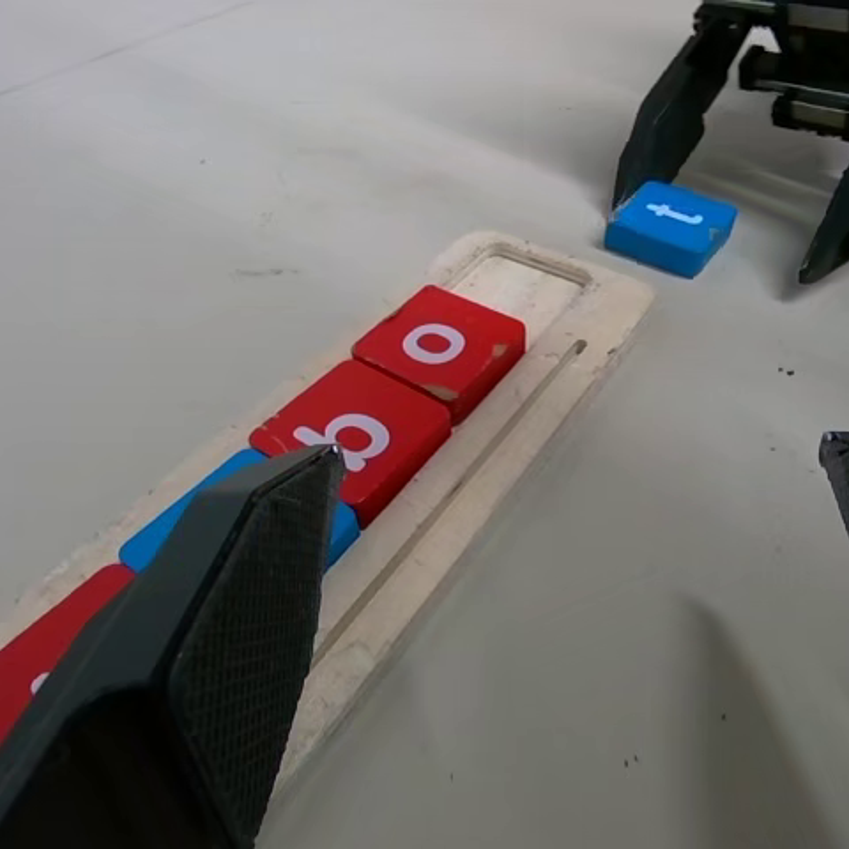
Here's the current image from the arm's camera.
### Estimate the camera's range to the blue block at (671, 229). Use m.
0.208 meters

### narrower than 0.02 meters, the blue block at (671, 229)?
nope

